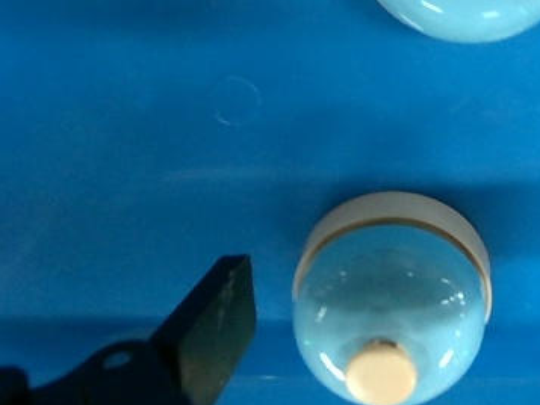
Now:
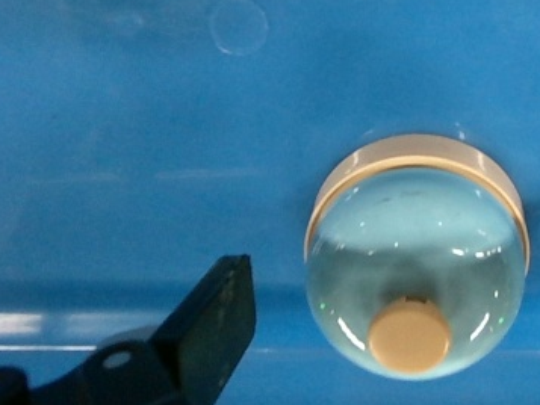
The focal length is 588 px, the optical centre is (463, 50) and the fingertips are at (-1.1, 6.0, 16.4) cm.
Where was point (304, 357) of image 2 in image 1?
[296, 383]
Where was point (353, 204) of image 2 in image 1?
[335, 255]
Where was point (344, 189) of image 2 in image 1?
[328, 241]
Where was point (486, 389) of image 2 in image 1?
out of view
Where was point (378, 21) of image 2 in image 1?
[358, 97]
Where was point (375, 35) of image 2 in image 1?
[356, 109]
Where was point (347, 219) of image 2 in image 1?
[330, 268]
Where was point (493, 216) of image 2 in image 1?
[456, 267]
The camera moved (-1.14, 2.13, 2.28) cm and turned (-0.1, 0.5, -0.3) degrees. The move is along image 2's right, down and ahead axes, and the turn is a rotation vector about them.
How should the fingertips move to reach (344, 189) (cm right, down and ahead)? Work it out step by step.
In image 1: (328, 241)
Lens distortion: small
With the camera's turn undone = (328, 241) rotated by (0.1, -0.5, 0.3) degrees = (322, 240)
Parallax in y = 240 - 189 = 51 px
Pixels from centre = 240 - 50 = 190 px
Depth = (focal length * move down - pixels from centre * move ahead) / parallax = (588 * 2.13 - 190 * 2.28) / 51 = (1252.44 - 433.2) / 51 = 819.24 / 51 = 16.1 cm
Right of the camera = (x - centre x) * depth / focal length = (344 - 463) * 16.1 / 588 = -3.3 cm
Down from the camera = (y - centre y) * depth / focal length = (189 - 50) * 16.1 / 588 = 3.8 cm
From the fingertips = (right, down, depth) - fingertips = (-3.3, 3.8, 16.1) - (-1.1, 6.0, 16.4) = (-2.2, -2.2, -0.3) cm
Between the fingers? no
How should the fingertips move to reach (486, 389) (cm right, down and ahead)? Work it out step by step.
In image 1: out of view, so can't triangulate
Estimated depth ~ 18.1 cm
Right of the camera ~ 0.7 cm
Down from the camera ~ 10.6 cm
From the fingertips = (right, down, depth) - fingertips = (0.7, 10.6, 18.1) - (-1.1, 6.0, 16.4) = (1.8, 4.6, 1.7) cm
Between the fingers? no
